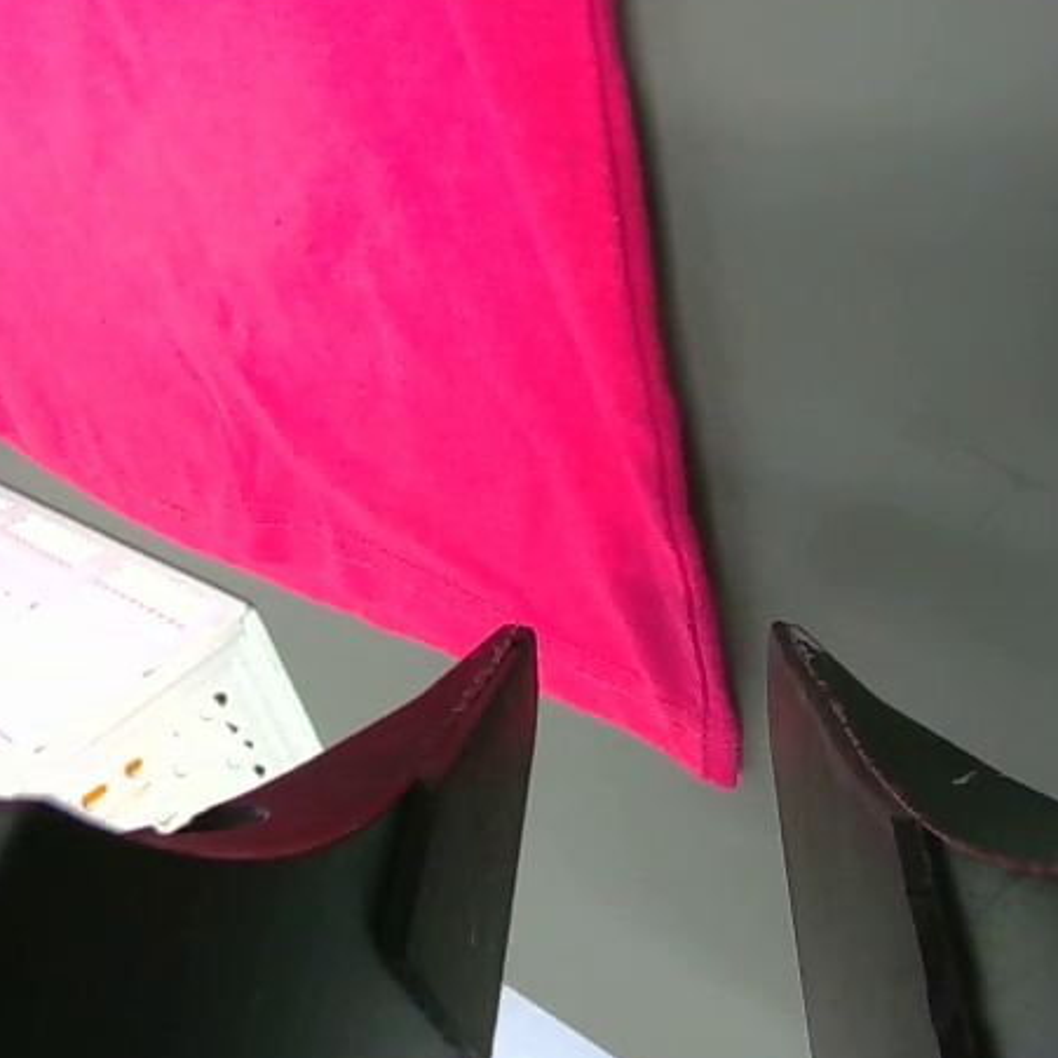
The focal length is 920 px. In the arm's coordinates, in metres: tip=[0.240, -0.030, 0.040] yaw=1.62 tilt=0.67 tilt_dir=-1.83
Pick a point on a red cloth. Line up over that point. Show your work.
Red cloth: at (273, 249)
Going straight down, the gripper lands at: (733, 568)
Offset right in the image ≈ -0.111 m
Offset up in the image ≈ 0.037 m
Image right, in the arm's axes = (cos(yaw), sin(yaw)) = (cos(1.62), sin(1.62)) = (-0.049, 0.999)
Image up, in the arm's axes = (-sin(yaw), cos(yaw)) = (-0.999, -0.049)
Move = offset right * image right + offset up * image up = -0.111 * (-0.049, 0.999) + 0.037 * (-0.999, -0.049) = (-0.032, -0.113) m
Target = tip + move = (0.240, -0.030) + (-0.032, -0.113) = (0.208, -0.143) m
Length of the move = sqrt((-0.032)^2 + (-0.113)^2) = 0.117 m
Lined up already (within 0.02 m)? 0.117 >= 0.02, so no
